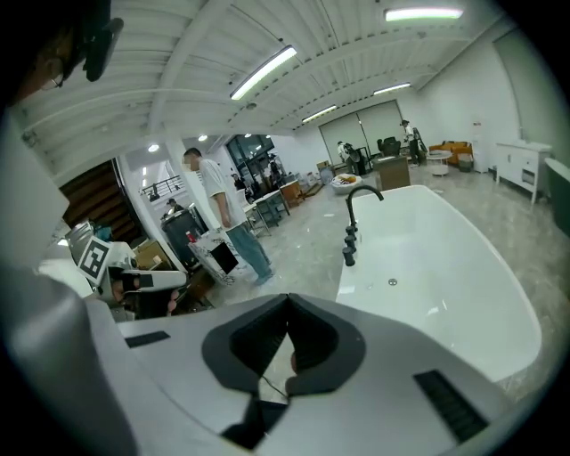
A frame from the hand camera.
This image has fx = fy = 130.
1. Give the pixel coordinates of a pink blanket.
I'd need a view that shows the pink blanket, and this one doesn't.
2. Where in the image do you see a person, and how far from the camera (in metres)?
column 223, row 214, 1.25 m
3. Taking depth into account, what's the distance between pixel column 253, row 111 and pixel column 299, row 212?
2.88 m
